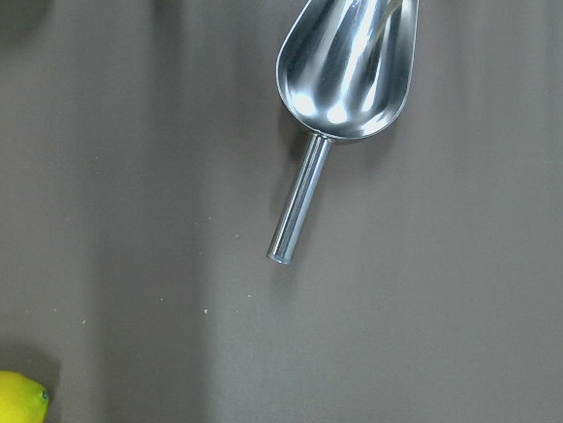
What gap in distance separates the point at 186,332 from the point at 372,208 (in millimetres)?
184

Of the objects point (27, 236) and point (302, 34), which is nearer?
point (302, 34)

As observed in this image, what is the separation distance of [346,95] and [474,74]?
0.381 ft

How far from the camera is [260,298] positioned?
0.371 m

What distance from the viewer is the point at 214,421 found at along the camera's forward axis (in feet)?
1.231

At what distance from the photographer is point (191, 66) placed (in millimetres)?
362

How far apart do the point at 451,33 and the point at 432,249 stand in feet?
0.590

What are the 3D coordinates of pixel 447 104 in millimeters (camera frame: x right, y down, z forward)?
(138, -89, 368)

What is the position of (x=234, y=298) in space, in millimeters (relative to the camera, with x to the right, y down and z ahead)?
(-39, 71, 371)

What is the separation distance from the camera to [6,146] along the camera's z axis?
0.361 metres

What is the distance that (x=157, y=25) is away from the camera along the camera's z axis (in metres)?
0.360

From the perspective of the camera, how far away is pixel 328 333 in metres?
0.374

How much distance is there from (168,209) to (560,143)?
33.2 cm

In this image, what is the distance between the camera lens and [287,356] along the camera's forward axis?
0.374m

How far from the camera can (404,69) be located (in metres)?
0.332

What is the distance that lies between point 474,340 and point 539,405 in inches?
3.23

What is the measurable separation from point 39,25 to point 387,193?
1.020ft

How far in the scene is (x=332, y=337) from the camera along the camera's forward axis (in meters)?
0.375

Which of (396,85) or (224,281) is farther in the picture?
(224,281)

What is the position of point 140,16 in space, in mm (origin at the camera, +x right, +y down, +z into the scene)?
(-113, -156, 359)

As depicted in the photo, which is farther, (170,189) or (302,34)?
(170,189)
